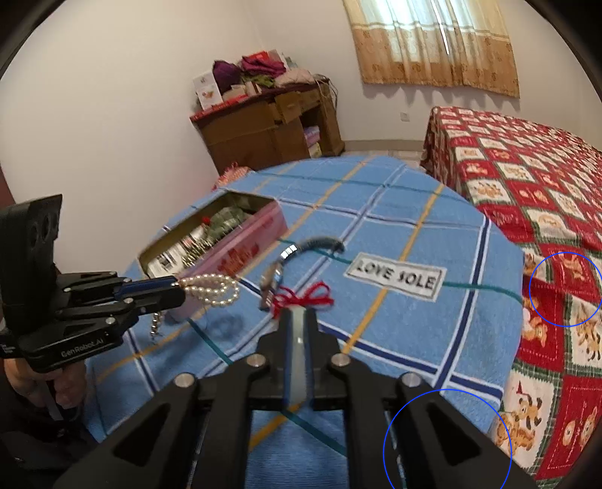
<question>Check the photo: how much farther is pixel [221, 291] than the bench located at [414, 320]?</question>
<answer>Pixel [221, 291] is 2.6 centimeters farther back.</answer>
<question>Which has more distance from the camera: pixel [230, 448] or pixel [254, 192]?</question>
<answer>I'd go with pixel [254, 192].</answer>
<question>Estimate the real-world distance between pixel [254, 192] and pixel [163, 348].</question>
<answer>Estimated: 32.7 centimeters.</answer>
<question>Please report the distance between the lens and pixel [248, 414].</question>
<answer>Estimated at 6.0 centimeters.</answer>
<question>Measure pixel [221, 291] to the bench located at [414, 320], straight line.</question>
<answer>It comes to 16.0 centimeters.</answer>
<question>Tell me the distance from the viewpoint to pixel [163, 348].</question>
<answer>I'd estimate 21.1 centimeters.</answer>
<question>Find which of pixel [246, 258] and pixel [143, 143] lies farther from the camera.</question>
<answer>Pixel [143, 143] is more distant.</answer>
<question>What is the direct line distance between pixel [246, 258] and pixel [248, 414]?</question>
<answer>They're about 23.3 centimeters apart.</answer>
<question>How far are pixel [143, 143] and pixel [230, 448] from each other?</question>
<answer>About 144.4 centimeters apart.</answer>
